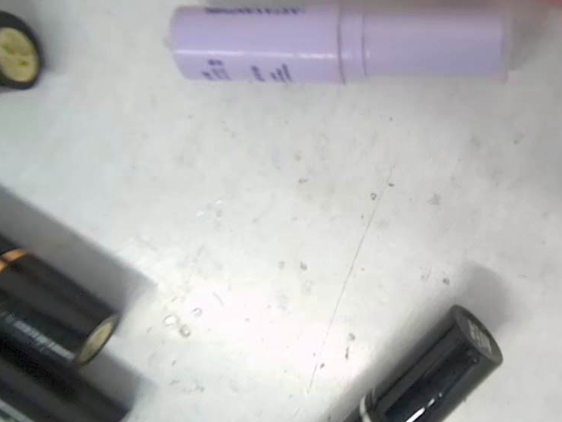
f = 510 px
Query: Looking at this photo, what's the depth of pixel (340, 295)?
Result: 15 cm.
Query: What's the depth to pixel (13, 307)?
Result: 17 cm.
Query: What depth does the camera see pixel (163, 30) at?
Result: 15 cm.
Query: Give me the range from the camera to pixel (339, 118).
Result: 14 cm.
Query: What distance separates pixel (331, 421) from the camera?
Result: 16 cm.
